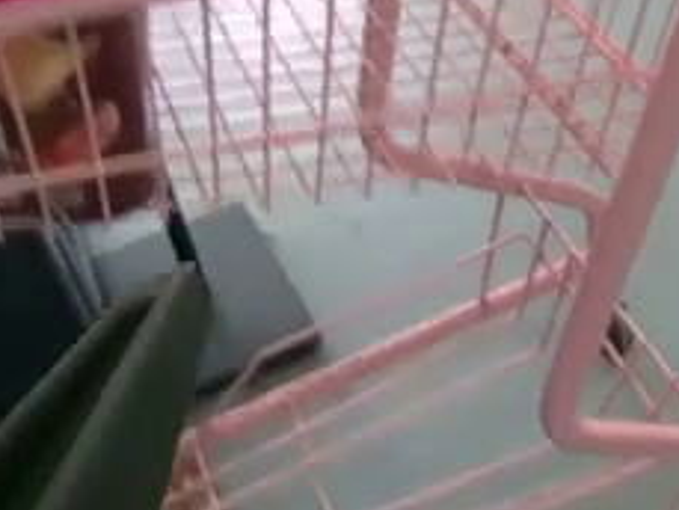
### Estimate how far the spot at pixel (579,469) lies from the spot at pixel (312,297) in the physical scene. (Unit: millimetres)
approx. 429 mm

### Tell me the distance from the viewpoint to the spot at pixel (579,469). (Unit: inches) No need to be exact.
approx. 42 in

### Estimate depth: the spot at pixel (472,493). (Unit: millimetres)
approx. 1066 mm

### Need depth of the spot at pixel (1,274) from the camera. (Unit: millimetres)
approx. 836 mm

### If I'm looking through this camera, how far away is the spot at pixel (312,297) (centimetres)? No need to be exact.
approx. 131 cm

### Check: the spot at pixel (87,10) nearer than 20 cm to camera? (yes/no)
no

